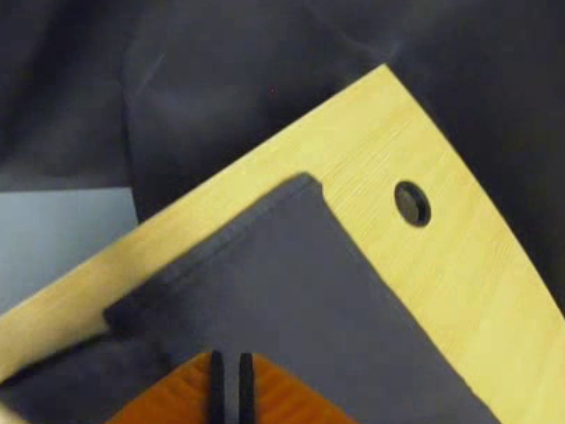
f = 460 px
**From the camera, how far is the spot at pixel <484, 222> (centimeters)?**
50.5cm

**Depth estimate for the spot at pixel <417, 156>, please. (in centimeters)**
48.1cm

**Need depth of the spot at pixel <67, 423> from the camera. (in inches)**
8.4in

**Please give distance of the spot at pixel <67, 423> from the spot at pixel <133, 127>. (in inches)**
26.0in

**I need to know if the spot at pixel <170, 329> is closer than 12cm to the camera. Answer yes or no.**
no

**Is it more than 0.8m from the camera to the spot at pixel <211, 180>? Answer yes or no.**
no

